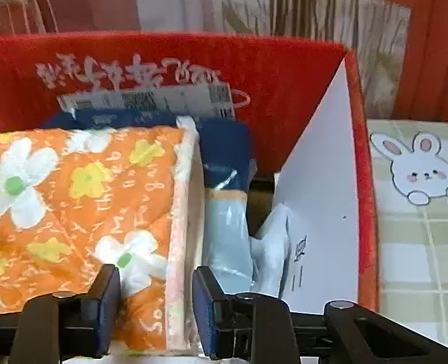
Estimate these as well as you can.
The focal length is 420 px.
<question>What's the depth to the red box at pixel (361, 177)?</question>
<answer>17 cm</answer>
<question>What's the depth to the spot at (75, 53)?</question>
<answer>27 cm</answer>
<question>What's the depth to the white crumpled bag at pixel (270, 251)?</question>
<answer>22 cm</answer>
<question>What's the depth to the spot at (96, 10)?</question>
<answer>43 cm</answer>
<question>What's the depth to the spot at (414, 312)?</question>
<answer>26 cm</answer>
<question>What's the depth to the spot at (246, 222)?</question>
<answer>23 cm</answer>
